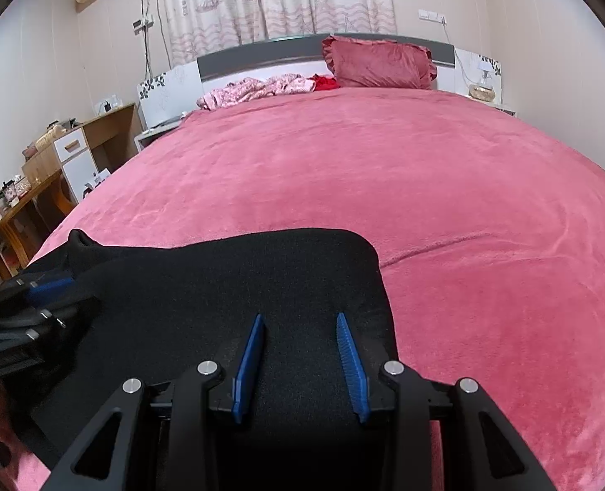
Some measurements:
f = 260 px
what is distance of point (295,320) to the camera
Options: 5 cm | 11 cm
11 cm
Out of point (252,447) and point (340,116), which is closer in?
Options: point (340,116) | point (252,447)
point (252,447)
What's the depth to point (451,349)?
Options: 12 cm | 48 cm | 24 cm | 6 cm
12 cm
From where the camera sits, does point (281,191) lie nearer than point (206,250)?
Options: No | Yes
No
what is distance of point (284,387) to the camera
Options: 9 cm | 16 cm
9 cm
